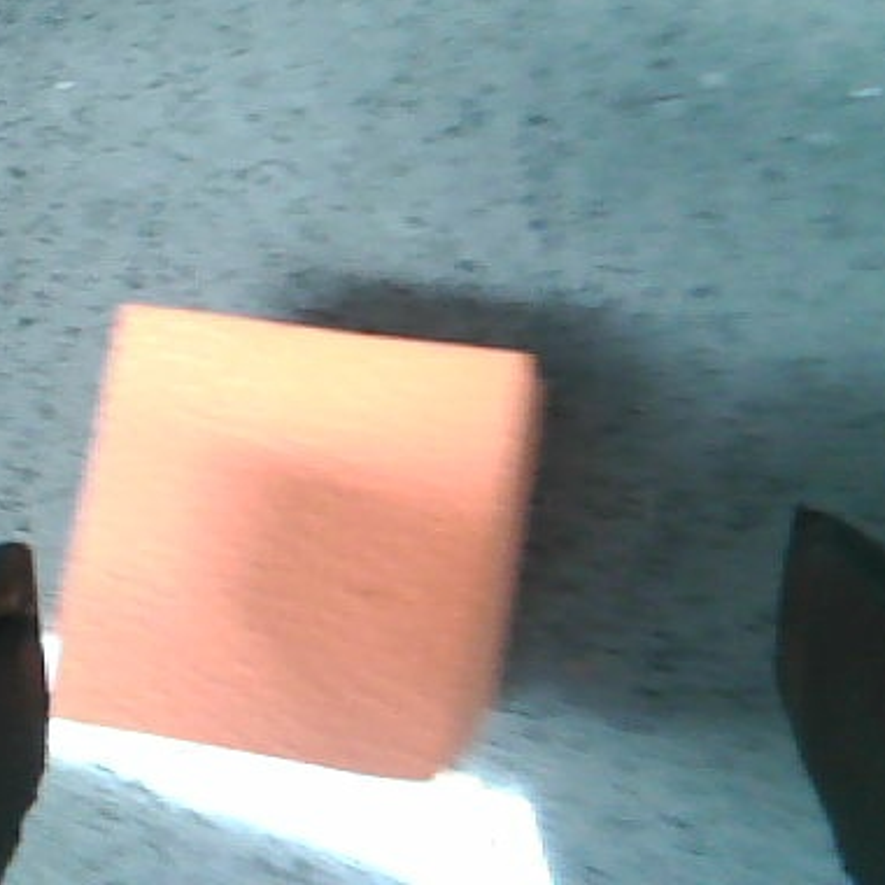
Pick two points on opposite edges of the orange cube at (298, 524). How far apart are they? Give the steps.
Physical size ≈ 5.7 cm
Endpoints: (261, 753), (331, 332)
Apparent size = √((331 - 261)² + (753 - 332)²) = 427 px
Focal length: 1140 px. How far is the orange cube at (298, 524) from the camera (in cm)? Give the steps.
Distance = focal length · physical size / apparent size = 1140 · 5.7 / 427 = 15.2 cm
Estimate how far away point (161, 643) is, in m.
0.16
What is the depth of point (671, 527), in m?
0.21
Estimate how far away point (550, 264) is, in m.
0.22
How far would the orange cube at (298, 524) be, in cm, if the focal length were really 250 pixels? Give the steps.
Distance = focal length · physical size / apparent size = 250 · 5.7 / 427 = 3.3 cm
